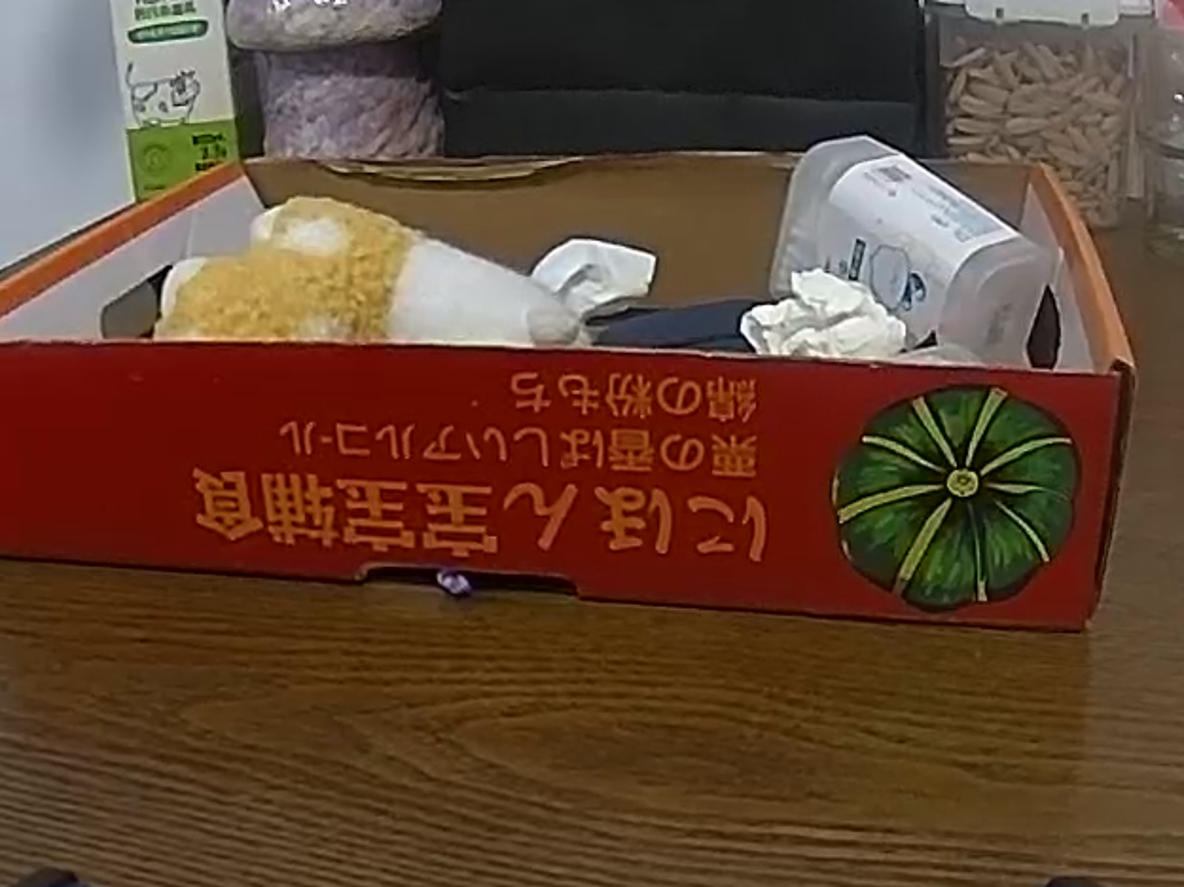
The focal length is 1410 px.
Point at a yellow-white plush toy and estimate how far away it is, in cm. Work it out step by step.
Pixel: (328, 266)
Endpoints: (174, 266), (521, 274)
Span in pixels = sqrt((521 - 174)**2 + (274 - 266)**2) = 347 px
True span ~ 10.9 cm
Depth = focal length * true span / span in pixels = 1410 * 10.9 / 347 = 44.3 cm
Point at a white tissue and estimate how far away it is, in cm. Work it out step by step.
Pixel: (823, 317)
Endpoints: (749, 310), (899, 319)
Span in pixels = sqrt((899 - 749)**2 + (319 - 310)**2) = 150 px
True span ~ 4.0 cm
Depth = focal length * true span / span in pixels = 1410 * 4.0 / 150 = 37.6 cm
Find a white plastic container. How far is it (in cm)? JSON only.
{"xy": [874, 213], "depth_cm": 43.2}
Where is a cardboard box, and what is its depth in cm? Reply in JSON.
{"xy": [601, 470], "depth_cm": 34.6}
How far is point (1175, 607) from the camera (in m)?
0.35
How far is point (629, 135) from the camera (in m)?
0.72
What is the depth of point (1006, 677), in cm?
32.8
